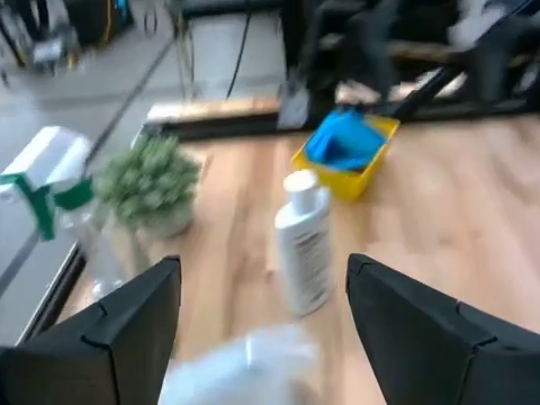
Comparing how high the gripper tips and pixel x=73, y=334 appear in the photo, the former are higher.
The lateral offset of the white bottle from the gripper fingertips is 5.1 cm to the right.
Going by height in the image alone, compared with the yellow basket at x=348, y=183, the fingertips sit lower.
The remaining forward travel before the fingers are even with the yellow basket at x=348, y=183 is 41.1 cm.
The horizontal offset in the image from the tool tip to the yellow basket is 15.6 cm to the right.
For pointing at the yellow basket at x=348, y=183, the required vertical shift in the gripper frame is down.
